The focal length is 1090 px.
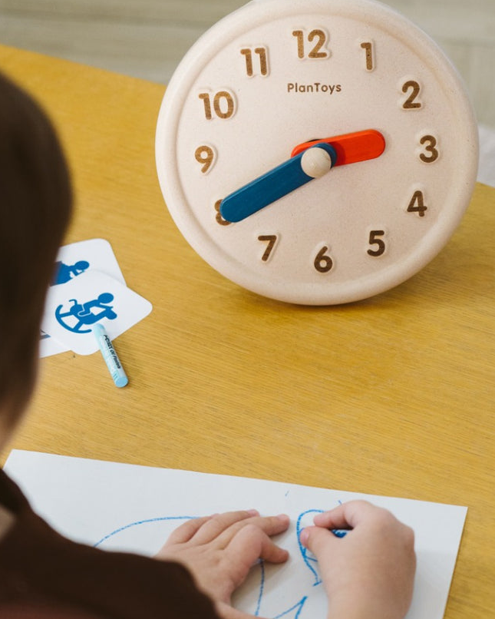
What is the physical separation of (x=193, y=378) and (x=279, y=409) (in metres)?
0.08

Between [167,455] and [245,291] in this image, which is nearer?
[167,455]

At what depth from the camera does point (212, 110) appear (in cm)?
88

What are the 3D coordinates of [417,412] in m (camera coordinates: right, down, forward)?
(0.13, 0.08, 0.82)

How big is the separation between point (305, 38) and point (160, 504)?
1.22 feet

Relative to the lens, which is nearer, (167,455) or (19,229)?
(19,229)

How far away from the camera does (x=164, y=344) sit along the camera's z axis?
0.90 meters

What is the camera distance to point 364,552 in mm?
693

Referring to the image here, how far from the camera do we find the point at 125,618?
52cm

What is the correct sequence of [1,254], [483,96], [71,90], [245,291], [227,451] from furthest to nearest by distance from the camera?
[483,96]
[71,90]
[245,291]
[227,451]
[1,254]

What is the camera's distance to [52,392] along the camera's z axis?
2.86ft

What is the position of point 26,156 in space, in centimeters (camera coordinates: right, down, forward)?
(-9, -6, 43)

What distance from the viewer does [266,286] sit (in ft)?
3.01

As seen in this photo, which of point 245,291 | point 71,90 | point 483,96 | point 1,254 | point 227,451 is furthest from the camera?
point 483,96

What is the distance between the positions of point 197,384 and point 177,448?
0.07 m

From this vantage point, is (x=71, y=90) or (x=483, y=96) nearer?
(x=71, y=90)

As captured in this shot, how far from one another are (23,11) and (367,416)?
6.40 feet

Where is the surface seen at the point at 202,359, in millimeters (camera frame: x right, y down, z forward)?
(-37, 41, 888)

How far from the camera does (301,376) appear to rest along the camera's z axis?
0.86 metres

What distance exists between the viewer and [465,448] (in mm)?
790

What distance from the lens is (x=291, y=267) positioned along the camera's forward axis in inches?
36.2

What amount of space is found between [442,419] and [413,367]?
6 centimetres

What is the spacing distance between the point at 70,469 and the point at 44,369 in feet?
0.39
